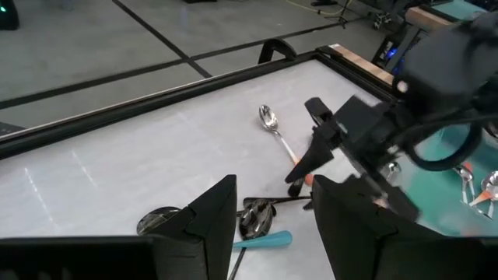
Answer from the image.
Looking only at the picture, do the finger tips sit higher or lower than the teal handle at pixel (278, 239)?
higher
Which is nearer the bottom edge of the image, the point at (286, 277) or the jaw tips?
the point at (286, 277)
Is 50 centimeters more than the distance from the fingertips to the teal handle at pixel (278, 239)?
yes
